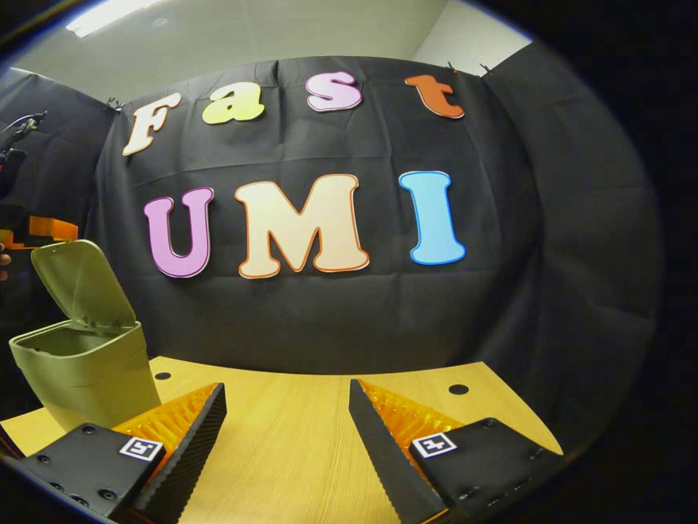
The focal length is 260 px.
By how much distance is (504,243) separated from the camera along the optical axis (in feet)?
2.22

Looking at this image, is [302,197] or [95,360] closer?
[95,360]

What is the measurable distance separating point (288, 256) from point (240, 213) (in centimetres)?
20.3

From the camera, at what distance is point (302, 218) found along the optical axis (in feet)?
2.22

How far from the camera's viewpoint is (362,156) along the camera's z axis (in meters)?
0.69

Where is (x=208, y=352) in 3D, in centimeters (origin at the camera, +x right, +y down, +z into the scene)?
(-43.9, 33.8, 67.0)

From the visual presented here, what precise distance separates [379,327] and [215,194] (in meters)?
0.66

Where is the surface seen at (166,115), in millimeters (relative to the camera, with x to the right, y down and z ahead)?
(-667, -689, 636)

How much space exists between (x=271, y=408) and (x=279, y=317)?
0.29 meters

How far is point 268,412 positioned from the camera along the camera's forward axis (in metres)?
0.46

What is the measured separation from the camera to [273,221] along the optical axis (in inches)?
26.47

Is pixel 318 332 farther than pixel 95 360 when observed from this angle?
Yes

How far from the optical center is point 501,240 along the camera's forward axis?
2.220 feet

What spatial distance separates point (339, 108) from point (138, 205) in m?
0.81

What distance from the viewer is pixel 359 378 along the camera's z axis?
0.66 m

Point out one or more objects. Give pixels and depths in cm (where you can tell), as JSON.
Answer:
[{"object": "tabletop", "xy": [288, 455], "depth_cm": 32.2}, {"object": "bin", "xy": [86, 371]}]

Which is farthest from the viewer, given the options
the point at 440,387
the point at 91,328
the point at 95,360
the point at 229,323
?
the point at 229,323

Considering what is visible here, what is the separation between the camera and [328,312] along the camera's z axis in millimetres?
679
